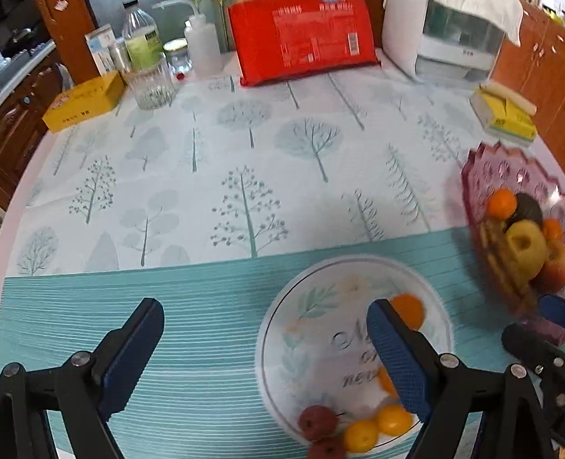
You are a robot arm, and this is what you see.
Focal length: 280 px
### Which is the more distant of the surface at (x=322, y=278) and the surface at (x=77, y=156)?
It would be the surface at (x=77, y=156).

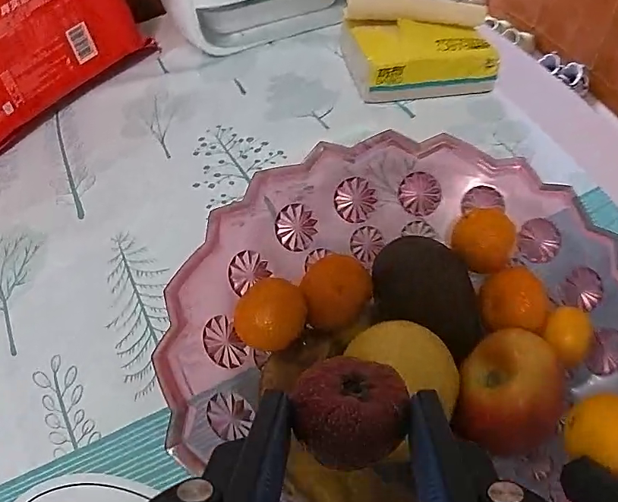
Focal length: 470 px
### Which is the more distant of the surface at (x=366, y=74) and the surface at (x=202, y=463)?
It would be the surface at (x=366, y=74).

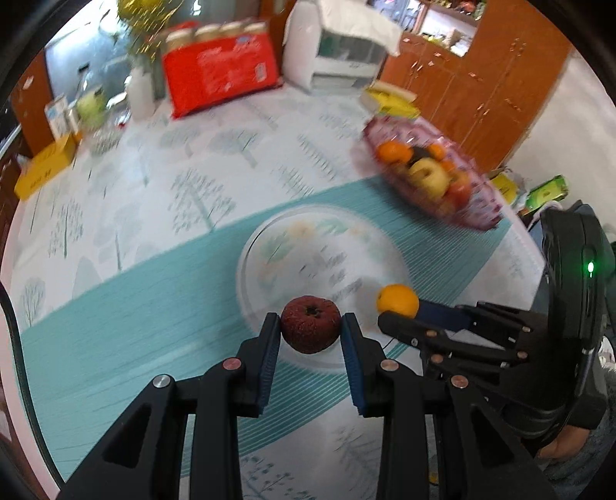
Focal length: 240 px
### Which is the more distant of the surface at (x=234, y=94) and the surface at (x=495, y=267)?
It would be the surface at (x=234, y=94).

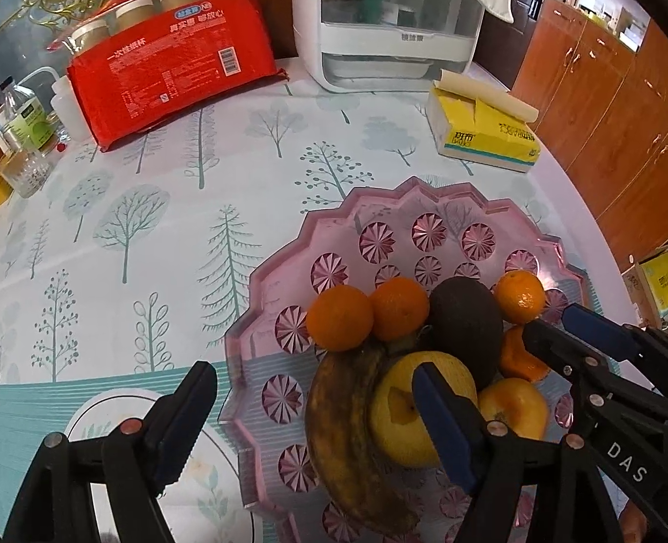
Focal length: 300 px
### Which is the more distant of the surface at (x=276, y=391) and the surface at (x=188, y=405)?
It would be the surface at (x=276, y=391).

